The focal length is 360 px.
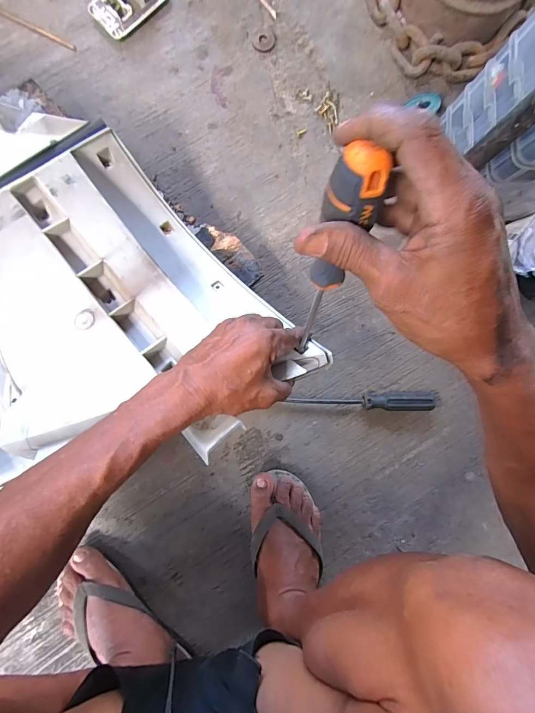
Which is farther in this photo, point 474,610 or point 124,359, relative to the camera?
point 124,359

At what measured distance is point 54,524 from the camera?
0.794ft

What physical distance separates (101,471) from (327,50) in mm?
633

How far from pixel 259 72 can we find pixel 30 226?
40.4 centimetres

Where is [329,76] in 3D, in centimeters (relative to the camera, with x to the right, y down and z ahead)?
(9.2, -41.5, 52.8)

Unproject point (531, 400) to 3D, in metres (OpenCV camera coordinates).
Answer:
(0.154, 0.026, 0.207)

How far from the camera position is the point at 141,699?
352 millimetres

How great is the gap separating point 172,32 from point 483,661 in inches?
29.58

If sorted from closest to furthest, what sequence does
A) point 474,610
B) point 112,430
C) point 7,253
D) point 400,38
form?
point 474,610, point 112,430, point 7,253, point 400,38

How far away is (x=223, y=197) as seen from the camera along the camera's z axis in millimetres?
535

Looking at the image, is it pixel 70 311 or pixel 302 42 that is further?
pixel 302 42

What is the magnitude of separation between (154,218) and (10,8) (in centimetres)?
39.6

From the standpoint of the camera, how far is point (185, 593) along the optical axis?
519mm

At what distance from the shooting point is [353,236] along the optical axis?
19.7 centimetres

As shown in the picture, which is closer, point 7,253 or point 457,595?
point 457,595

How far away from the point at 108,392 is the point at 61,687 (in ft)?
0.965

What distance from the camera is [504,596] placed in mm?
169

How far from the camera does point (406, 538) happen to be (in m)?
0.544

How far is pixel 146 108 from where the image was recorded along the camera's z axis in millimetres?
528

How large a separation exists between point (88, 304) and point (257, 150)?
13.44 inches

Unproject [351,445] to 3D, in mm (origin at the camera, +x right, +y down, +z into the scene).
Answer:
(129, 136, 546)

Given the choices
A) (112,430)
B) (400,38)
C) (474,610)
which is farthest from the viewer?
(400,38)

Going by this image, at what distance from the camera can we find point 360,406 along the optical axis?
0.546m
